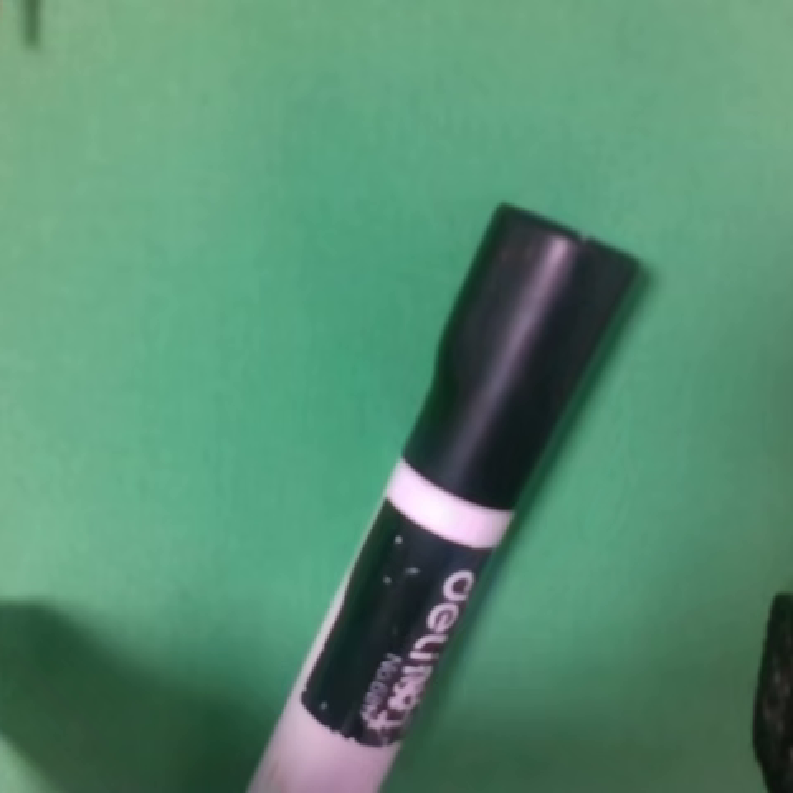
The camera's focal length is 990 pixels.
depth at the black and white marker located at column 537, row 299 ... 0.112 metres
